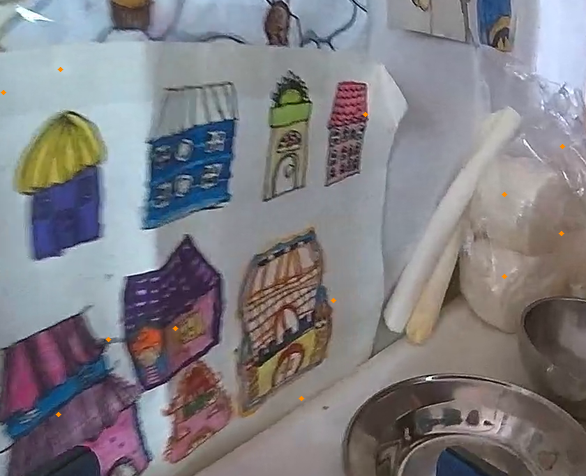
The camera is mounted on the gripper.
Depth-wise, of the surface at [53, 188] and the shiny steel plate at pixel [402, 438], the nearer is the surface at [53, 188].
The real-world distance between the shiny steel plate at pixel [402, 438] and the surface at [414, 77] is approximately 24.9 cm.
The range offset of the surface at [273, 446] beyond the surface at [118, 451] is 6.0 cm.
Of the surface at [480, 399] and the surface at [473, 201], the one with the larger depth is the surface at [473, 201].
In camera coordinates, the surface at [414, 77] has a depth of 36.2 cm.
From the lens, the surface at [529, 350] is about 32.1 cm away.
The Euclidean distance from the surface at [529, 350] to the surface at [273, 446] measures 18.2 cm.
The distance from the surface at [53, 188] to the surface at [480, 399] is 28.5 cm.
